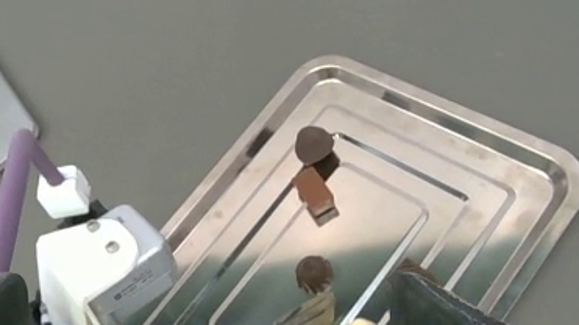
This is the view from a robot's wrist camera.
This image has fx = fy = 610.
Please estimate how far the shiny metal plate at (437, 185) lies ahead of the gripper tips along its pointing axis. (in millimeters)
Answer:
234 mm
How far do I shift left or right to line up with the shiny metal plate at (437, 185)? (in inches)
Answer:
6.8 in to the right
